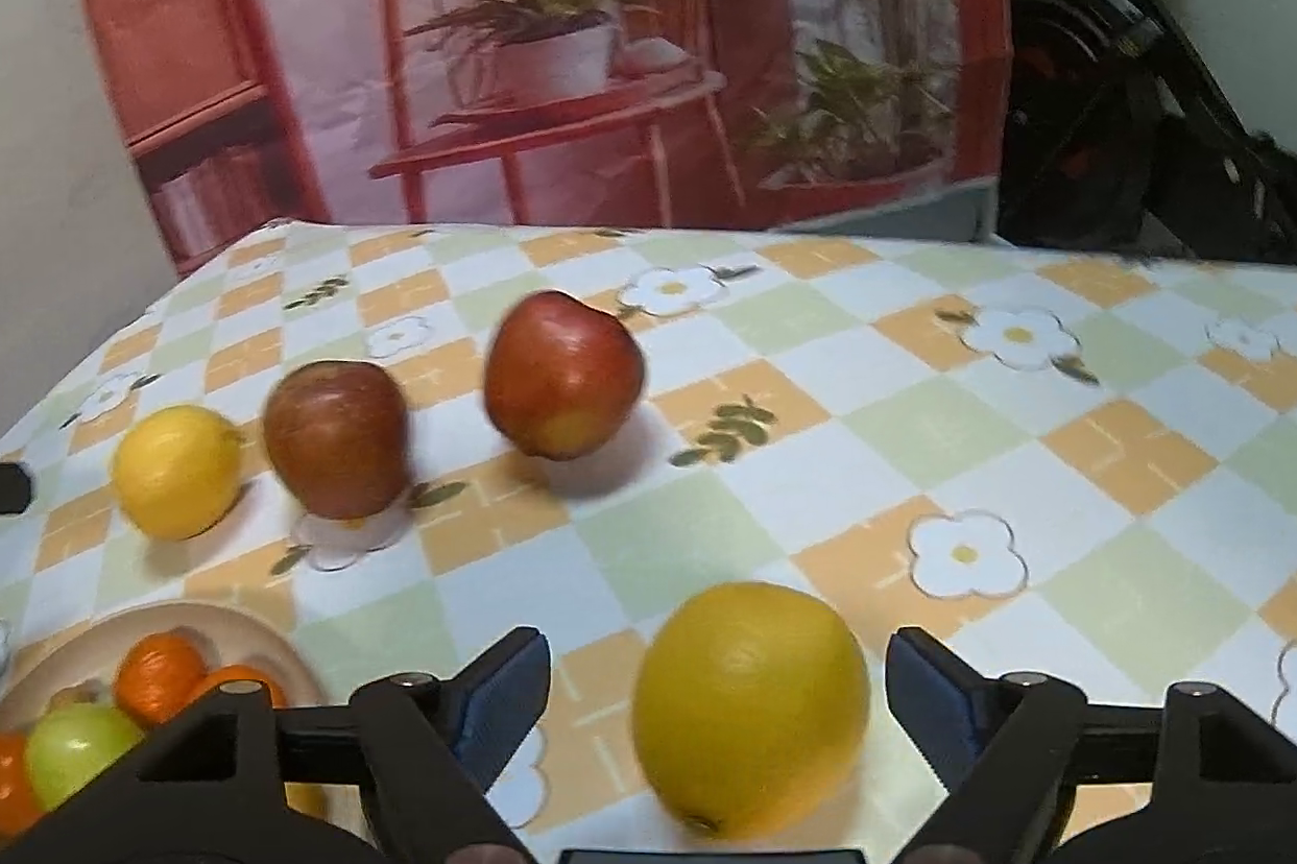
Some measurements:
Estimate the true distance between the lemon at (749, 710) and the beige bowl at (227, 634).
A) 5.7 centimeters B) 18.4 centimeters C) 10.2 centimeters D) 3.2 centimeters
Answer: B
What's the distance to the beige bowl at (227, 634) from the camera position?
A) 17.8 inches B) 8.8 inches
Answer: B
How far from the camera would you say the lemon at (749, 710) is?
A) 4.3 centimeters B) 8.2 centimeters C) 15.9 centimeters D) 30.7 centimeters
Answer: C
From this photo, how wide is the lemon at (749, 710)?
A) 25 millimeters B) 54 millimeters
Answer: B
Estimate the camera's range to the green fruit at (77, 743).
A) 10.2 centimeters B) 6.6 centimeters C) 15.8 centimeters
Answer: C
